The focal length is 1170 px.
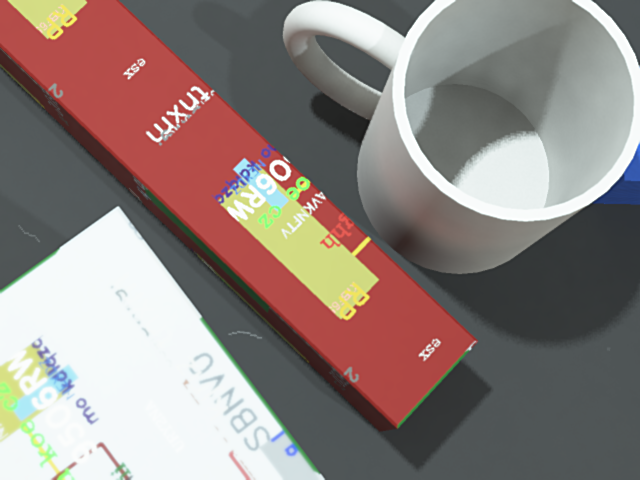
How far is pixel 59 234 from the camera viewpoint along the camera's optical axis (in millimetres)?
396

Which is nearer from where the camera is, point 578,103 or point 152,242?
point 578,103

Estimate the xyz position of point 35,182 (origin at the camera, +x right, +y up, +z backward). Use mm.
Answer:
(-97, 20, -399)

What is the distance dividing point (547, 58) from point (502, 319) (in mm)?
92

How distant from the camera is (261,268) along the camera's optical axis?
35.4 cm

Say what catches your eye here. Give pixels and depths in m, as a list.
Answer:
- mug [480, 120]: 0.410 m

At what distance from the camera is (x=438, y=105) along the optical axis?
1.346 feet

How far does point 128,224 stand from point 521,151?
0.203m

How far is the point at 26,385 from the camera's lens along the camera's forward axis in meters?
0.233

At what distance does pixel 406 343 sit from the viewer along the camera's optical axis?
35.4cm

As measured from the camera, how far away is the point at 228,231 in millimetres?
356

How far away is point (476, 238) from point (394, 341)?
0.133 feet

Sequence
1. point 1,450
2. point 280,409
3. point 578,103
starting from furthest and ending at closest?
point 280,409 > point 578,103 > point 1,450

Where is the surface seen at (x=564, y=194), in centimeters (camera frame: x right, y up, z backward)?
(7.9, 1.5, -37.8)

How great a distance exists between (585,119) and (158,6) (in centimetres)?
15.5

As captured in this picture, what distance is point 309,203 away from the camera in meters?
0.359

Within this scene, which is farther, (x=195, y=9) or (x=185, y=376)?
(x=195, y=9)

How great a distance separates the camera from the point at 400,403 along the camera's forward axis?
0.350m
